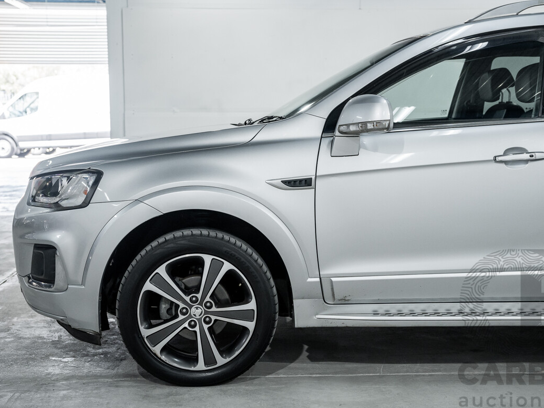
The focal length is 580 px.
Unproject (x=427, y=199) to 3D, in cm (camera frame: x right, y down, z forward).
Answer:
(65, -2, 241)

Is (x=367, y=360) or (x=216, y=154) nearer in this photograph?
(x=216, y=154)

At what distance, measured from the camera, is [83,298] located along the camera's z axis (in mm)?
2516

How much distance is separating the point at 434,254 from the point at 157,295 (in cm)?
126

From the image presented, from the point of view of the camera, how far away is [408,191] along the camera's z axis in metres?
2.42

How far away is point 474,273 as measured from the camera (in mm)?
2439

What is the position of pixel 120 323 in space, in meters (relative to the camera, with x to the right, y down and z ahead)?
(-0.66, 0.52, 2.54)

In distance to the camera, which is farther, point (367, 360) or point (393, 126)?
point (367, 360)

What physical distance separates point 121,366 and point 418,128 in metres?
1.85

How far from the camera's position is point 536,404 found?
2.42 m

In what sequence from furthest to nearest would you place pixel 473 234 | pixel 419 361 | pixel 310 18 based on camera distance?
pixel 310 18, pixel 419 361, pixel 473 234

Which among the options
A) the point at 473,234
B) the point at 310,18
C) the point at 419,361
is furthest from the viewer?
the point at 310,18

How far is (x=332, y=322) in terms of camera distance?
2516mm

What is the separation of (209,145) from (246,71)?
3.62 metres

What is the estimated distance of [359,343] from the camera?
3.20 metres

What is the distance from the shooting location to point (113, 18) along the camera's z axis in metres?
5.86

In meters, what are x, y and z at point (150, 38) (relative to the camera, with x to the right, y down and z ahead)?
(-1.24, -1.69, 5.92)

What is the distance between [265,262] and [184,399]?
2.28 feet

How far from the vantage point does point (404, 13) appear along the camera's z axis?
5.90 m

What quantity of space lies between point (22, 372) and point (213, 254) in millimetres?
1216

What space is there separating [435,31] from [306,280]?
1282 millimetres

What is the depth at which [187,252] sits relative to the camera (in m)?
2.49
